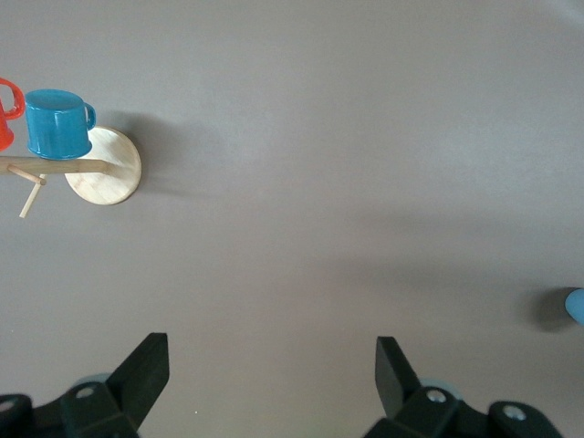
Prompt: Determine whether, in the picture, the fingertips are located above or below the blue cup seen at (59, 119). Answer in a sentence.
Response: In the picture, the fingertips are below the blue cup seen at (59, 119).

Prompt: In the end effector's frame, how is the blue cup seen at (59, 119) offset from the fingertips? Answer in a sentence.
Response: In the end effector's own frame, reaching the blue cup seen at (59, 119) takes a move of 27.9 cm left, 16.6 cm up and 28.2 cm forward.

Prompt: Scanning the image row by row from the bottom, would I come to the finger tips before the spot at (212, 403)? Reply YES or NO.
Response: NO.

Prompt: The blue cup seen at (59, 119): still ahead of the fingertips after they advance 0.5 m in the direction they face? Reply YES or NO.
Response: NO

